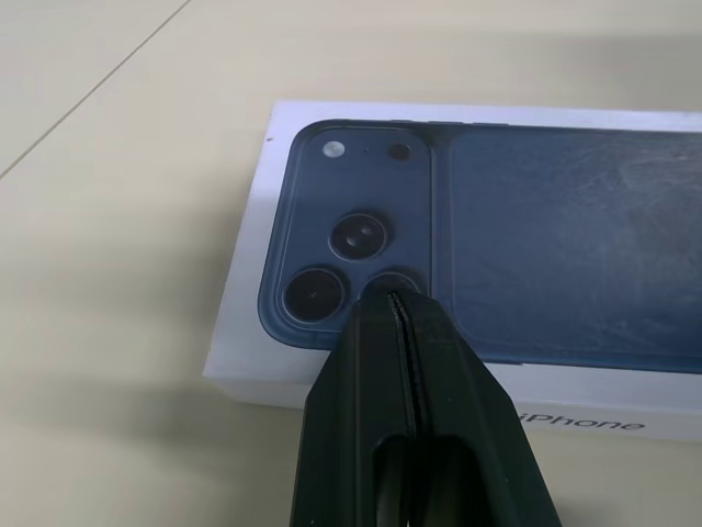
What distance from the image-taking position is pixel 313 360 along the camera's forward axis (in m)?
0.095

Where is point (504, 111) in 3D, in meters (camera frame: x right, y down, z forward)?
(0.047, -0.047, 0.132)

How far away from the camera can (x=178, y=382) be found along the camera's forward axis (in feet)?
0.395

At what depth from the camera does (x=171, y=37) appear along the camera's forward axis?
0.671 feet

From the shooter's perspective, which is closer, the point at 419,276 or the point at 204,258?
the point at 419,276

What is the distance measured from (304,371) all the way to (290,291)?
20mm

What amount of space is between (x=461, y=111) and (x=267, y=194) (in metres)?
0.065

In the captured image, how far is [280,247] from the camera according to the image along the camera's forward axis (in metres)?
0.110

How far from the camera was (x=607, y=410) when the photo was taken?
9.0 centimetres

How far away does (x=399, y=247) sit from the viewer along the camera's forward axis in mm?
110

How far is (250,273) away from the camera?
10.7 cm

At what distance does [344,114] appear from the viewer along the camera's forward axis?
134 millimetres

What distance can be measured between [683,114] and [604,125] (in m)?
0.024

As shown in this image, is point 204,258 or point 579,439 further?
point 204,258

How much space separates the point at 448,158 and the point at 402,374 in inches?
3.00

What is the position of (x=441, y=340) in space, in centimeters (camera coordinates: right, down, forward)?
(1.5, 1.2, 7.1)

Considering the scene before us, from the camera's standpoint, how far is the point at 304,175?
0.121m

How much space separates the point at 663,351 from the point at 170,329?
0.416 ft

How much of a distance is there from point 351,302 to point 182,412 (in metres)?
0.057

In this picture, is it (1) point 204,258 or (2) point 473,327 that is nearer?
(2) point 473,327

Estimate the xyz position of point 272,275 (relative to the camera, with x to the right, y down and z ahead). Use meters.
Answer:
(-0.019, 0.002, 0.106)
